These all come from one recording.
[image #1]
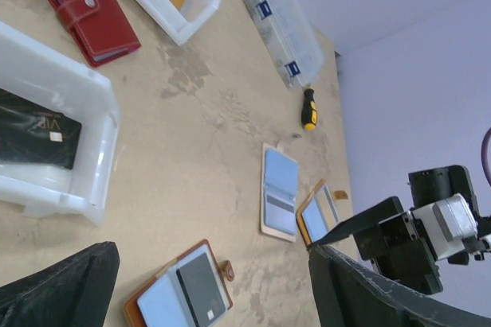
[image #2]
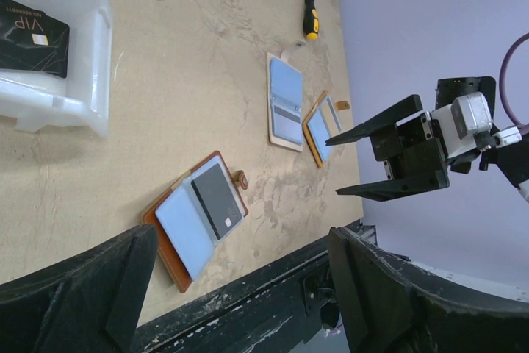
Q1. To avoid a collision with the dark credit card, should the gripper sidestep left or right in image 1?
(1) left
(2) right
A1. (2) right

